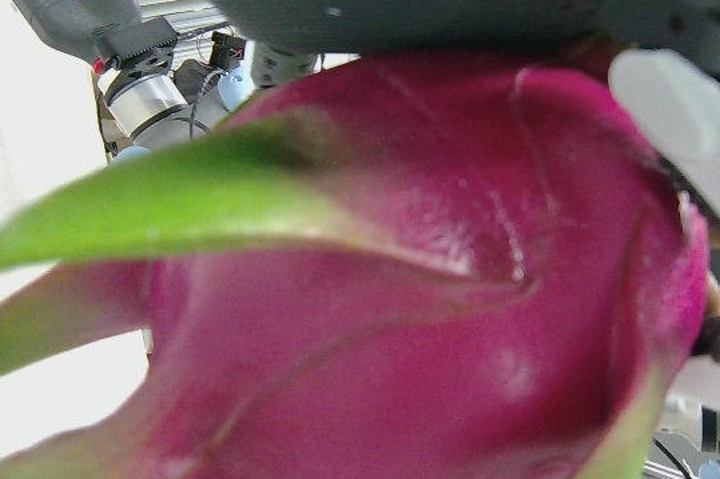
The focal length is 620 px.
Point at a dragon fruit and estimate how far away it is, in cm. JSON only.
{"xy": [416, 284], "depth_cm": 8.6}
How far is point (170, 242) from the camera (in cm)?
8.3
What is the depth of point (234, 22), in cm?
9.7
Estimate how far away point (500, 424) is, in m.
0.09
